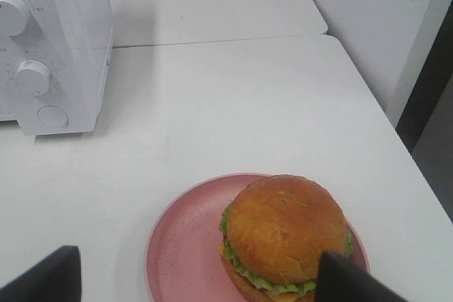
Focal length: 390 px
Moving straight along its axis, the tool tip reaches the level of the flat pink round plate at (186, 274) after 23 cm.
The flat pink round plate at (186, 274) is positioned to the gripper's left.
